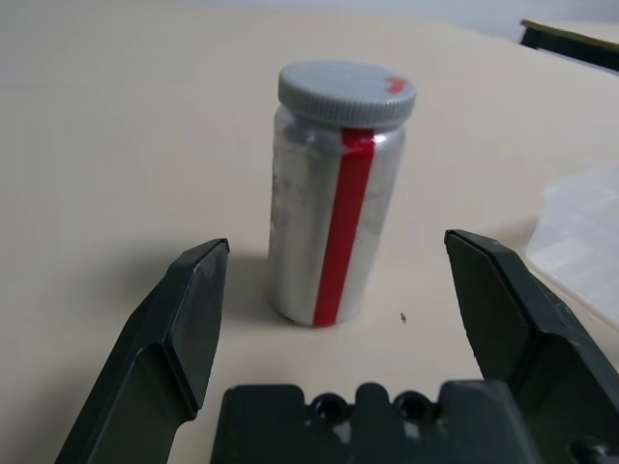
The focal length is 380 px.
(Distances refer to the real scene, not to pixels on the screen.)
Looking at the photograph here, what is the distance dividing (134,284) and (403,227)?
0.525 ft

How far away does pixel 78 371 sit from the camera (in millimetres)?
145

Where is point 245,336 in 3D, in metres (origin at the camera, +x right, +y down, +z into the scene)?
(-0.029, 0.046, 0.169)

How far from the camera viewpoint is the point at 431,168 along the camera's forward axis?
315 mm

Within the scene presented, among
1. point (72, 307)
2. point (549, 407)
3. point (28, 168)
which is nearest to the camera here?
point (549, 407)

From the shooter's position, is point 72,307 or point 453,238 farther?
point 72,307

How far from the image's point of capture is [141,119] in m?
0.323

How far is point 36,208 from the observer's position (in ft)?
0.713

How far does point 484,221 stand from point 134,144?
10.22 inches

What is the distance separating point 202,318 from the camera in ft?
0.322

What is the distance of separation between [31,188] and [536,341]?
0.270m

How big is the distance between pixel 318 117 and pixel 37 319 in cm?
14.6

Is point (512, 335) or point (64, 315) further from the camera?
point (64, 315)

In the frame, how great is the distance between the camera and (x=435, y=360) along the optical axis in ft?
0.553

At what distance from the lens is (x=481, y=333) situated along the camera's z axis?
10.1 cm

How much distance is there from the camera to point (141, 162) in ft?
0.882

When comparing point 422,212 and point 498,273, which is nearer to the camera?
point 498,273

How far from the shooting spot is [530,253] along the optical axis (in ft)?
0.788

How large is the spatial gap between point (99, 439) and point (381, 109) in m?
0.104

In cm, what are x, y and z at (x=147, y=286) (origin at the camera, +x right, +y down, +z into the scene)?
(-7.8, 2.5, 18.2)

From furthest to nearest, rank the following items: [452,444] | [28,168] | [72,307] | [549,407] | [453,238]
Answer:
[28,168]
[72,307]
[453,238]
[549,407]
[452,444]

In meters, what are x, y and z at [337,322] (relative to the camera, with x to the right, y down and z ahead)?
(0.013, 0.041, 0.178)

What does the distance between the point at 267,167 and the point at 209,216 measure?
7.3 centimetres
